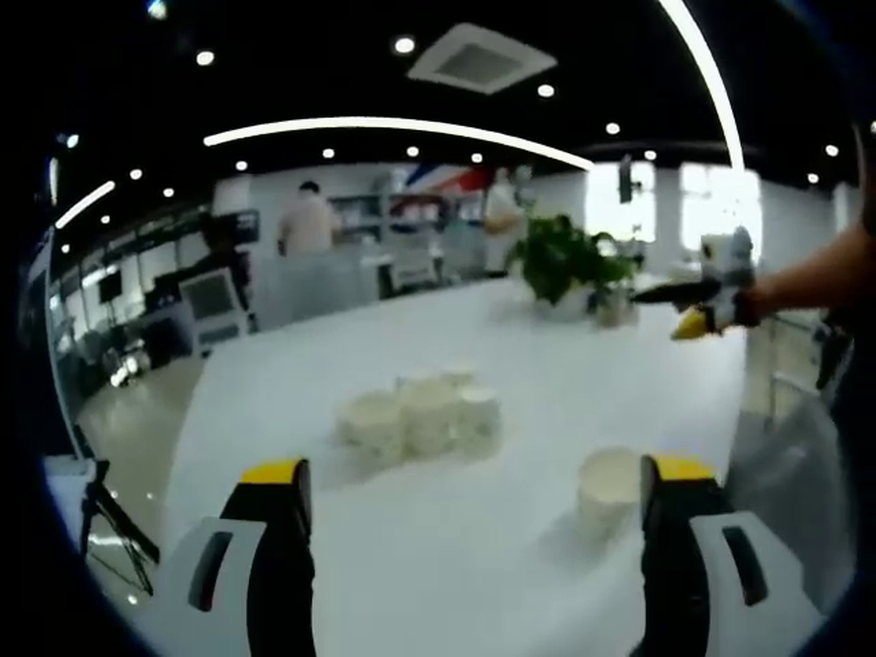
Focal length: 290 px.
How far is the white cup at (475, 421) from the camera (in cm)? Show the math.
Actual size ~ 5.4 cm
Edges: (457, 421), (500, 421)
Size in the image = 500 - 457 = 43 px
Depth = focal length * actual size / size in the image = 290 * 5.4 / 43 = 36.4 cm
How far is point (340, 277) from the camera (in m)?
1.053
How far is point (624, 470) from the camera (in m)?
0.214
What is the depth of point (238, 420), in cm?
40.4
